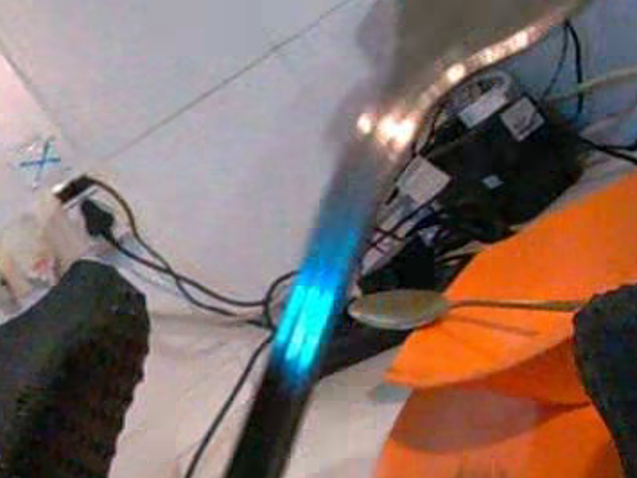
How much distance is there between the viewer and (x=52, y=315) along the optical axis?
0.084 meters

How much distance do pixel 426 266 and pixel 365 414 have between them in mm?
155

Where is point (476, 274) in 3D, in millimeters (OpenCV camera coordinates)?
(98, 22, 448)

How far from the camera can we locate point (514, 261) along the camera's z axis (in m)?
0.440

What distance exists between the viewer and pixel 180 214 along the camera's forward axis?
0.869m

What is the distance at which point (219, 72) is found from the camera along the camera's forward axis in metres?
0.900

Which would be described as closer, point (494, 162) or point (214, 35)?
point (494, 162)

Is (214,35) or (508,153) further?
(214,35)

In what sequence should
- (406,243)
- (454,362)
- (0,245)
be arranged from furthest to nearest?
(0,245) > (406,243) > (454,362)

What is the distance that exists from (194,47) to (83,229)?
26.7 centimetres

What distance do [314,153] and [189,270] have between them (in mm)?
215

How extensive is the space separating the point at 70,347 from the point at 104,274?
0.83 inches

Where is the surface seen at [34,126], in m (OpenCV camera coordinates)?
(-0.335, -0.133, 0.850)

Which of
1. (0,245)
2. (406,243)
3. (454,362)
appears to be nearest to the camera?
(454,362)

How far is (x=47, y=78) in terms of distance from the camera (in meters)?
0.859

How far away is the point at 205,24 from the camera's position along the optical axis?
90.4cm

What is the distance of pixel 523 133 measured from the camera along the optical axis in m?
0.732

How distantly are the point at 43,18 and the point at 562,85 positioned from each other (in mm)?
604

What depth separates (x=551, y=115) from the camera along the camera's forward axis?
745mm

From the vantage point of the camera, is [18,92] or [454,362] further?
[18,92]

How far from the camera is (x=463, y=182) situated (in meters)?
0.762

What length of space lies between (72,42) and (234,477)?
87.3 cm

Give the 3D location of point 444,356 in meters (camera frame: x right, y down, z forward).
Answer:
(0.069, 0.065, 0.394)
